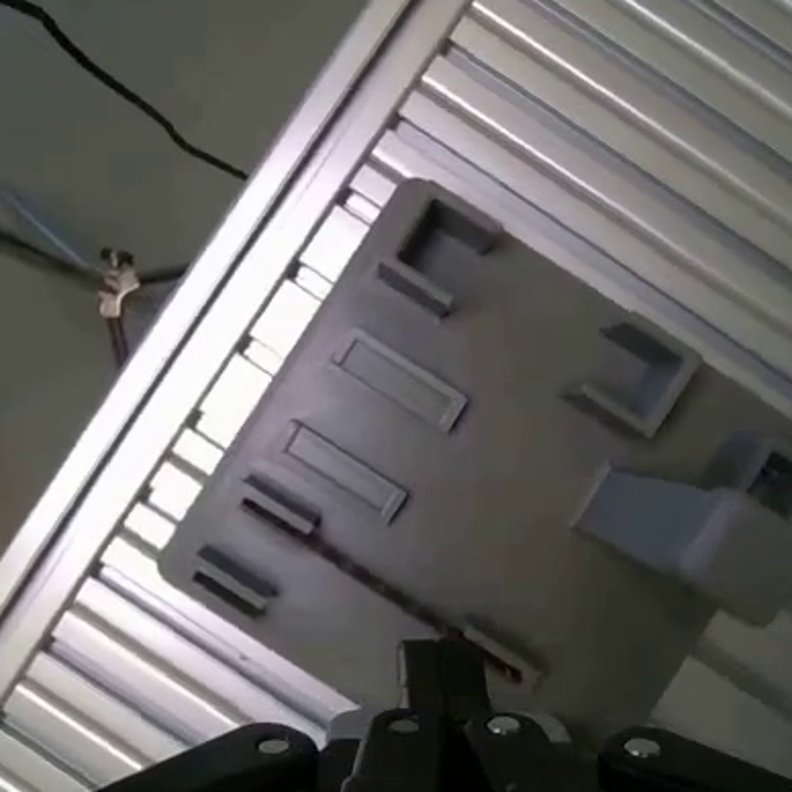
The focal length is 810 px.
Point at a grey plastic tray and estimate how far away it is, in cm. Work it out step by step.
Location: (403, 486)
Endpoints: (283, 370), (698, 637)
Apparent size = √((698 − 283)² + (637 − 370)²) = 493 px
Real size ≈ 21.5 cm
Distance = focal length × real size ÷ apparent size = 810 × 21.5 ÷ 493 = 35.3 cm
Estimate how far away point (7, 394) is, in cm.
115.6
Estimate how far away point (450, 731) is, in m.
0.121
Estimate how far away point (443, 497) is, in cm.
34.7
